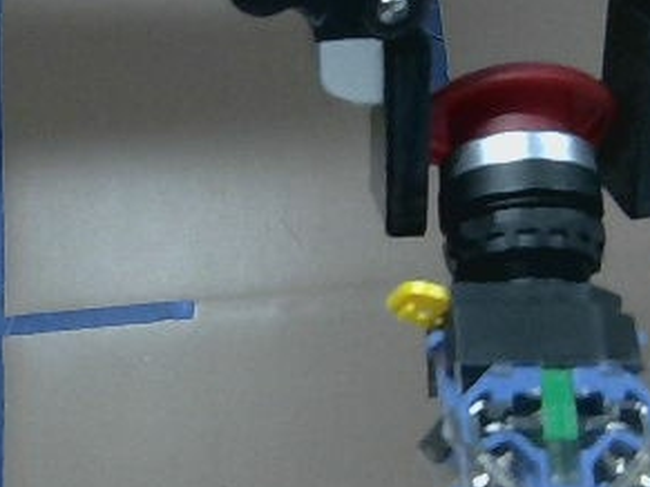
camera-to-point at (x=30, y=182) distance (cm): 53.7
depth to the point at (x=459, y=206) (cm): 20.1
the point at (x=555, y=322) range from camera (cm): 18.6
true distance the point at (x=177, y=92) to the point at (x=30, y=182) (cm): 9.0
